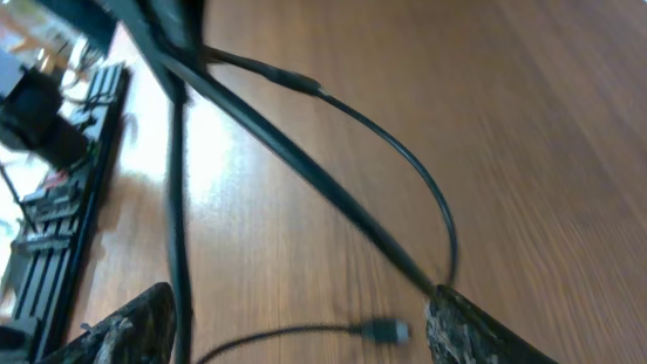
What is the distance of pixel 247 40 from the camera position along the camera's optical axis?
2.025 ft

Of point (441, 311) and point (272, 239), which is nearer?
point (441, 311)

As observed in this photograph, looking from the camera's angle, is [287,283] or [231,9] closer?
[287,283]

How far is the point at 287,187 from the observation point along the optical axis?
1.487ft

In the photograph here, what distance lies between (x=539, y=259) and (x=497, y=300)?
0.056 metres

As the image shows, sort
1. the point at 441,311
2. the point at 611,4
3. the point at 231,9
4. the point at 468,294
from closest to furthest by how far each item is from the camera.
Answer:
the point at 441,311, the point at 468,294, the point at 611,4, the point at 231,9

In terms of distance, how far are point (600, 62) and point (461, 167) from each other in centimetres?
21.4

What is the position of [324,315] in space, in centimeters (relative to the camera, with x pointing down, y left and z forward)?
(12.8, 0.0, 37.0)

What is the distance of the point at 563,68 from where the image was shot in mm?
460

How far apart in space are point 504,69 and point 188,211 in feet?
1.407

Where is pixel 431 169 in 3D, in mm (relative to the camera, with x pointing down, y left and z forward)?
(-15, -119, 426)

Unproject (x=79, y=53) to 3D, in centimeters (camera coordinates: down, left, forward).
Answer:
(-81.6, 154.6, 228.5)

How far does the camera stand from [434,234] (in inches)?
15.30

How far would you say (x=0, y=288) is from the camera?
159.0 centimetres

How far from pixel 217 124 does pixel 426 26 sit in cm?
32.9

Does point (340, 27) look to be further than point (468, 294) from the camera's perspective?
Yes

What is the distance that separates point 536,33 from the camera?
496 millimetres

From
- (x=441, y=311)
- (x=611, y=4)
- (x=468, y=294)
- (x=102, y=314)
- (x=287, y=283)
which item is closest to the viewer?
(x=441, y=311)

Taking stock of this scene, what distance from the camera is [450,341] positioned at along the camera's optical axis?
84 mm

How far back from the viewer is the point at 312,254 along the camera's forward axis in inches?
15.90

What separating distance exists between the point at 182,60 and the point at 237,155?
370mm

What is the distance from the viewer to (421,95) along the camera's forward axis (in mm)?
483

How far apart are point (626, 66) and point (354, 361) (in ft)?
1.444
